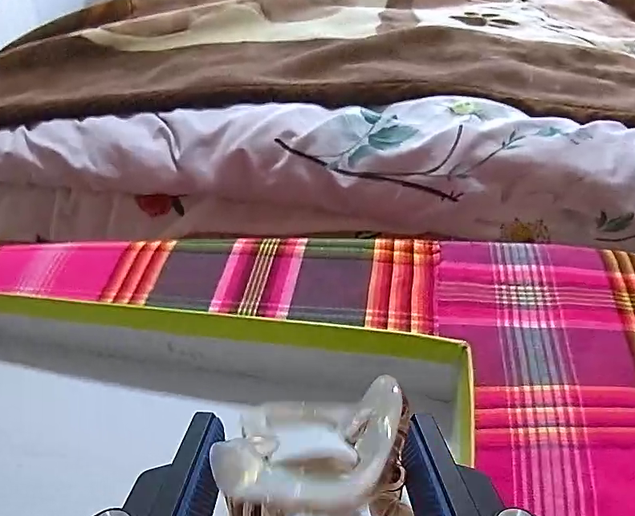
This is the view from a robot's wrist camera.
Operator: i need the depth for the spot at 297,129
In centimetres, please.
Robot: 50.2 centimetres
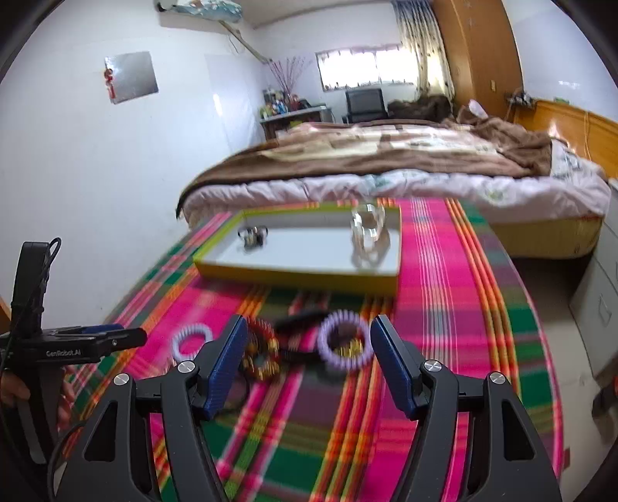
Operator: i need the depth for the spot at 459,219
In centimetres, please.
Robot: 32.3 centimetres
